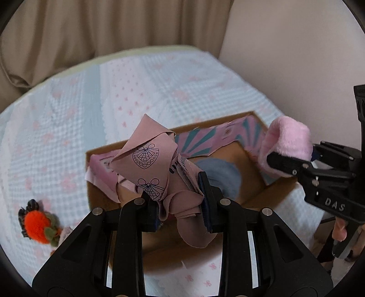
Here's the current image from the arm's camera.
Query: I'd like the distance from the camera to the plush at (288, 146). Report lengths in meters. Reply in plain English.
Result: The plush at (288, 146) sits 0.116 m from the camera.
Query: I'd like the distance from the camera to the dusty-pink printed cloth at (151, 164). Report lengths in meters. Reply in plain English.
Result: The dusty-pink printed cloth at (151, 164) sits 0.084 m from the camera.
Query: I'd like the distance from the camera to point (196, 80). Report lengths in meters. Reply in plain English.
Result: Point (196, 80) sits 0.468 m from the camera.
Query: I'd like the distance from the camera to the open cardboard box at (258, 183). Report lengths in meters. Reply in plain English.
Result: The open cardboard box at (258, 183) sits 0.271 m from the camera.
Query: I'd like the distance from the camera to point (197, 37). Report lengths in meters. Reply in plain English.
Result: Point (197, 37) sits 0.706 m from the camera.
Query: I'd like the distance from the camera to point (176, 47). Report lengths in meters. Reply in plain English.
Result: Point (176, 47) sits 0.661 m from the camera.
